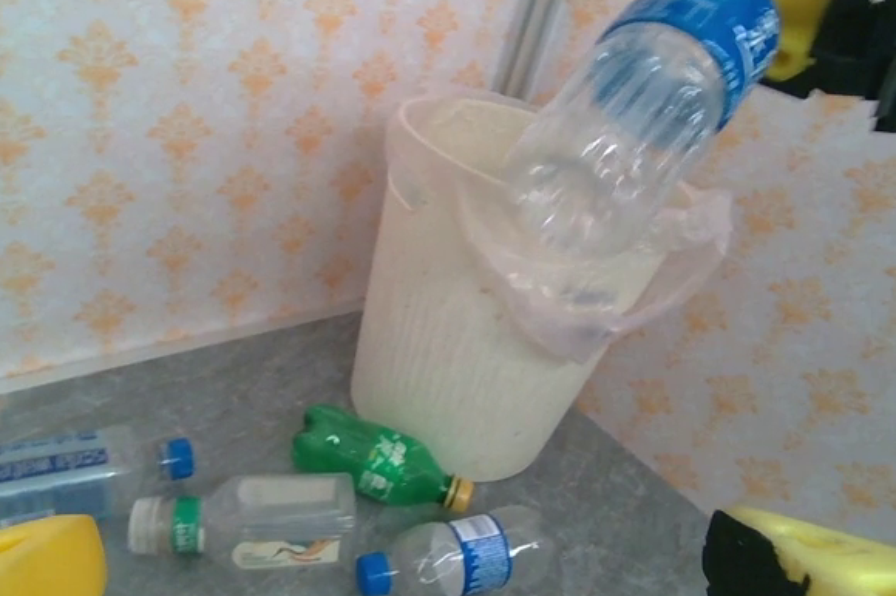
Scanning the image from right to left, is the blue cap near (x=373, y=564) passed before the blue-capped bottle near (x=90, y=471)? yes
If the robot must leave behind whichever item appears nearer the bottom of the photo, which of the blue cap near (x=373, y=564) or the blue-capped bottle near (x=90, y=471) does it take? the blue-capped bottle
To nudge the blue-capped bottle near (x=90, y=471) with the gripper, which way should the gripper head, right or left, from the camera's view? left
